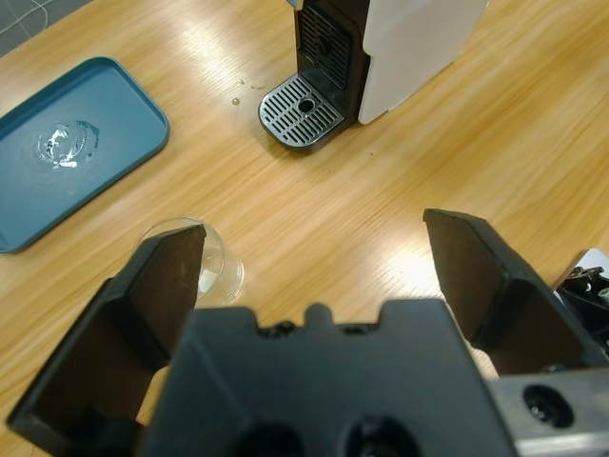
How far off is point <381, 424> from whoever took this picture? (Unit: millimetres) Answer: 42
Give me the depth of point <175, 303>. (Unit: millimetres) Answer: 97
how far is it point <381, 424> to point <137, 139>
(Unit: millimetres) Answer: 396
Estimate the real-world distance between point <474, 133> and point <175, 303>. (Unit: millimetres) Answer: 383
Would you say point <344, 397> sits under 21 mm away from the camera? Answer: no
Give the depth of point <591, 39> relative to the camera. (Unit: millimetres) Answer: 387
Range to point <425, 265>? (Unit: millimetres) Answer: 304
